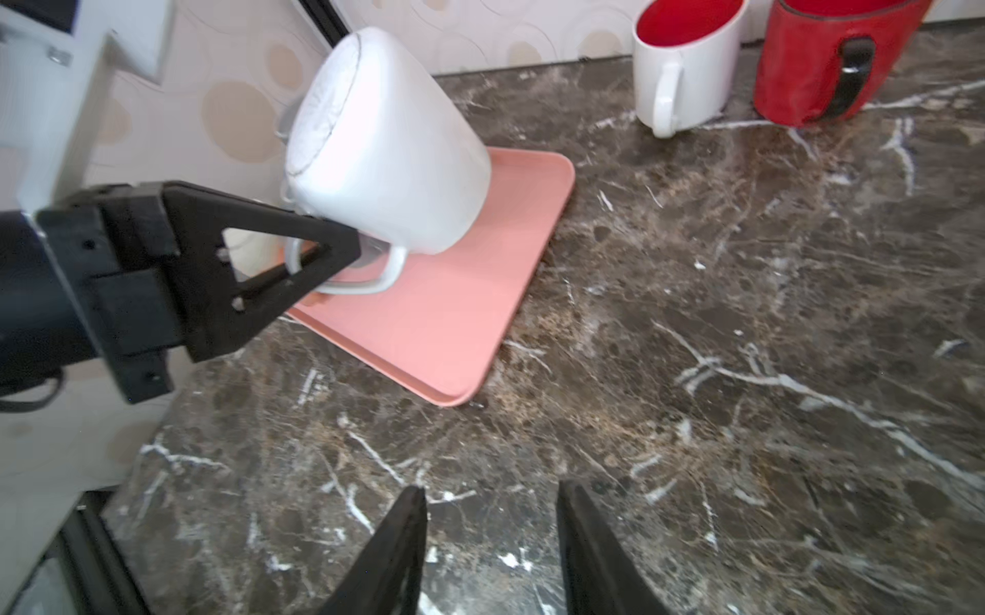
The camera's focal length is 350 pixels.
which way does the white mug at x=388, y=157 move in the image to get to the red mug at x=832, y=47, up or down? Up.
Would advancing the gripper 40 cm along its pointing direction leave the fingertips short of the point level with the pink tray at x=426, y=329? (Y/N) N.
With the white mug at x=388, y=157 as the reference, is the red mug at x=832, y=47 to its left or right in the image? Right.
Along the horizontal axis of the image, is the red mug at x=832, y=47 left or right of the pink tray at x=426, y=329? Right.
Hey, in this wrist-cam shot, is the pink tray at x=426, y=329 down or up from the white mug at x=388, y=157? Down.
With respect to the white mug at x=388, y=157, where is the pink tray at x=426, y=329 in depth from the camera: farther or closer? Farther.
